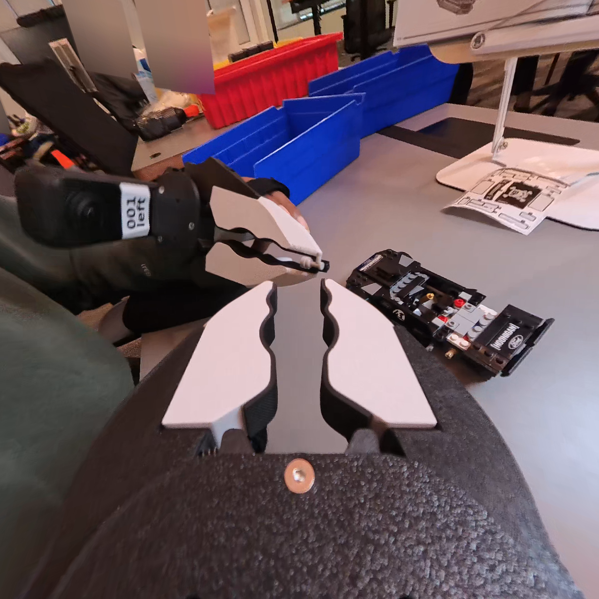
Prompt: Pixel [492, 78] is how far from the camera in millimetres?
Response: 2603

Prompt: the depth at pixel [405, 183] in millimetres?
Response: 415

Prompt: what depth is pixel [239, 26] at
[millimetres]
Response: 4620

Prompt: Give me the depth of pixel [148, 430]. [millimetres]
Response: 61

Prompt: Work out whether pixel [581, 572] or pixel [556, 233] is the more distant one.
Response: pixel [556, 233]

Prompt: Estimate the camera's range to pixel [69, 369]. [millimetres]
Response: 204

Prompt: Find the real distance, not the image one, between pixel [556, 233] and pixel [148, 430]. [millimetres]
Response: 400

